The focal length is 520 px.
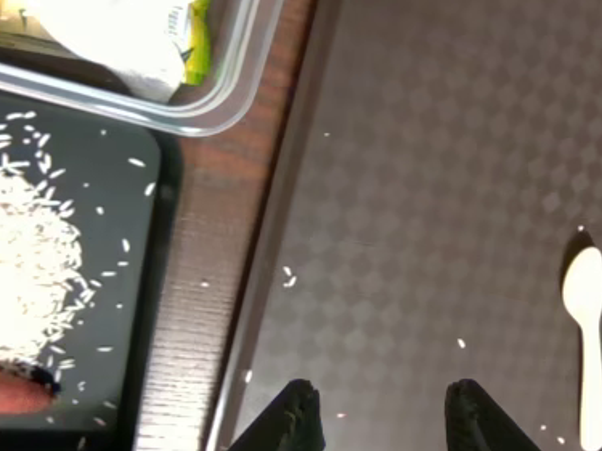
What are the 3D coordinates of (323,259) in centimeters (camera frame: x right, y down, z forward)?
(1.3, 1.8, 28.7)

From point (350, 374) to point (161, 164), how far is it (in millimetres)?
157

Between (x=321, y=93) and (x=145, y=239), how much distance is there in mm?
114

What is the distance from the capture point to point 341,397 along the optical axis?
307mm

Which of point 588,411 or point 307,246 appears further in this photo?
point 588,411

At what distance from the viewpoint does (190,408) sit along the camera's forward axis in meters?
0.291

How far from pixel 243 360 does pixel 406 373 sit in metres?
0.100

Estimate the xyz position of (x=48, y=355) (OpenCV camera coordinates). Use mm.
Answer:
(-118, 62, 267)

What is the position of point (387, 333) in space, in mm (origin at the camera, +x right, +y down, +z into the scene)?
(52, 64, 305)

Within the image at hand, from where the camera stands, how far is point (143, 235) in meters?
0.266

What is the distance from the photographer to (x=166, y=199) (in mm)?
262

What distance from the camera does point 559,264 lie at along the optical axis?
0.322 meters

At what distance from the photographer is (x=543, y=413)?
1.125ft

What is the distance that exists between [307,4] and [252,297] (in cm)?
15.3

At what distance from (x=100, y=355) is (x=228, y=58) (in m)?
0.157

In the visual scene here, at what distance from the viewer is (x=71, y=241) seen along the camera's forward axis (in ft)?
0.849

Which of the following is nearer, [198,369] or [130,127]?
[130,127]

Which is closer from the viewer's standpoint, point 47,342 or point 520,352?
point 47,342

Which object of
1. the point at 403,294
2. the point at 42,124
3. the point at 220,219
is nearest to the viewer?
the point at 42,124

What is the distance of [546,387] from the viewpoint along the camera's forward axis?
0.339 m

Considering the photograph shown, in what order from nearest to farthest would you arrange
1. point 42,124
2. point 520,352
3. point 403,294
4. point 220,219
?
point 42,124
point 220,219
point 403,294
point 520,352

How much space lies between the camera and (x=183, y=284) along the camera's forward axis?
277mm

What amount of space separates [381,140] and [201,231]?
0.106m
